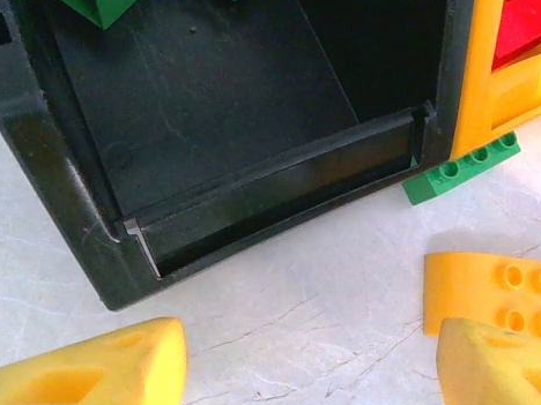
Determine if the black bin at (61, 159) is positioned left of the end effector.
yes
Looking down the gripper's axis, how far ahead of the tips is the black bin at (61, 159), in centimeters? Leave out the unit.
1.5
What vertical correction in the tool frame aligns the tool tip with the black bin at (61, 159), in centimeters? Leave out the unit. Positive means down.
-3.5
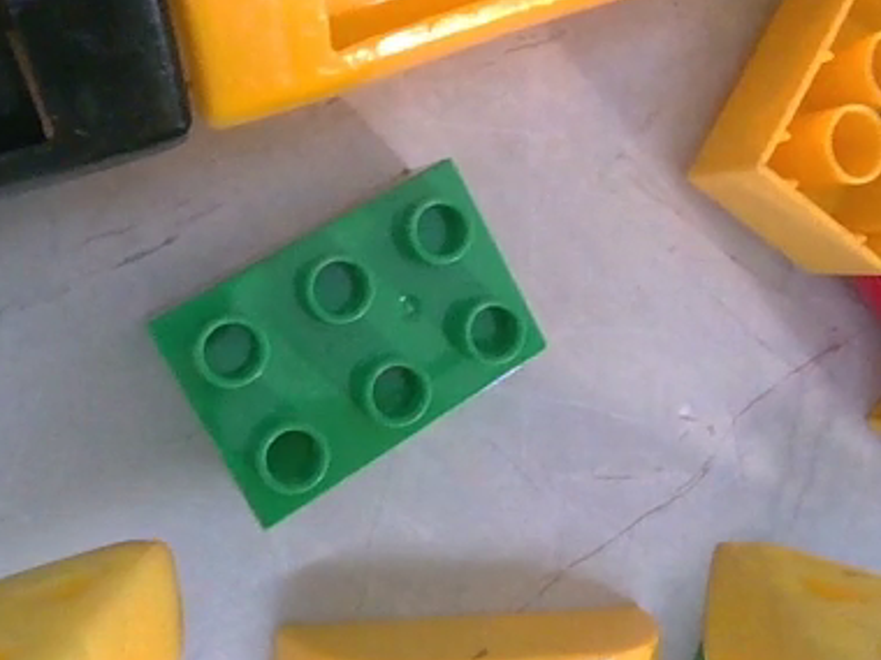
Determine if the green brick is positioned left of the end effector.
yes
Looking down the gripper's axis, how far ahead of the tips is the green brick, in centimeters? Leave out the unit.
3.8
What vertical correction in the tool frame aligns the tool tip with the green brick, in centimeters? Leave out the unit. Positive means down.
-0.7
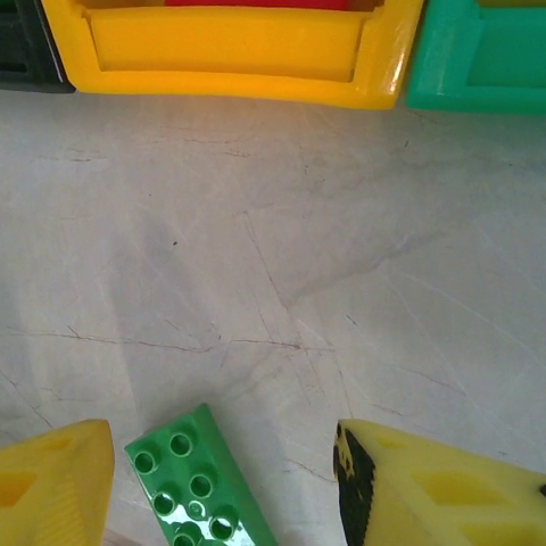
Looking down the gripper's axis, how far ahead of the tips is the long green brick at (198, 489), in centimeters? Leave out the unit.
4.2
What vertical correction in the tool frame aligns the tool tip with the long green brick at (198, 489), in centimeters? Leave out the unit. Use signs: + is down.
6.8
